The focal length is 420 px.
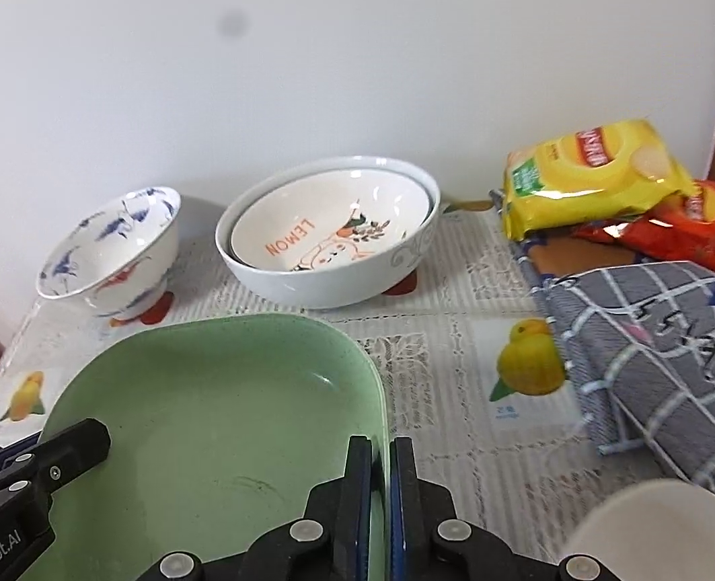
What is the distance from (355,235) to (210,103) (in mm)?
216

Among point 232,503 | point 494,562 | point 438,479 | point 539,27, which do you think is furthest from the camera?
point 539,27

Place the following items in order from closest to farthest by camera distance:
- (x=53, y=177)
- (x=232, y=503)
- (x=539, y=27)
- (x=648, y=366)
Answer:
(x=232, y=503) < (x=648, y=366) < (x=539, y=27) < (x=53, y=177)

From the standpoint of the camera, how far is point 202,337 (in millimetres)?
169

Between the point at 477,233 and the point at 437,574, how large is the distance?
0.38 metres

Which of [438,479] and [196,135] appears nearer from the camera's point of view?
[438,479]

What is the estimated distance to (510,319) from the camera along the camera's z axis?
30.7 cm

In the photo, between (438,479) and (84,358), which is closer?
(438,479)

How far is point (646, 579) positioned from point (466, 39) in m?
0.46

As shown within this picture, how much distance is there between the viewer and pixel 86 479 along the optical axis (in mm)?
134

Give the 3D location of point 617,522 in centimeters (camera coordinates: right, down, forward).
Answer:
(12.1, 10.4, 14.2)

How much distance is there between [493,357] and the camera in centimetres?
28.5

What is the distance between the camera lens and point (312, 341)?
16.1cm

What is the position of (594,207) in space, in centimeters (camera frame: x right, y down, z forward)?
(20.2, -7.8, 31.3)

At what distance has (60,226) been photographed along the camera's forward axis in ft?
1.54

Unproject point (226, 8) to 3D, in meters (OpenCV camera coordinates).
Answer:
(-0.133, -0.288, 0.332)

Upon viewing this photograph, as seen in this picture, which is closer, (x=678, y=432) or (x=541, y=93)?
(x=678, y=432)

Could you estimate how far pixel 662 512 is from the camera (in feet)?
0.46

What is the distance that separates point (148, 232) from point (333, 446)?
0.41 m

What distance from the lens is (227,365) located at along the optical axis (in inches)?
6.67

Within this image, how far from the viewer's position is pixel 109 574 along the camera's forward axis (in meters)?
0.11

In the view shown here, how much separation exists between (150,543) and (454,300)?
28.2cm

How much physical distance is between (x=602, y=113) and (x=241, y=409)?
48.0 centimetres
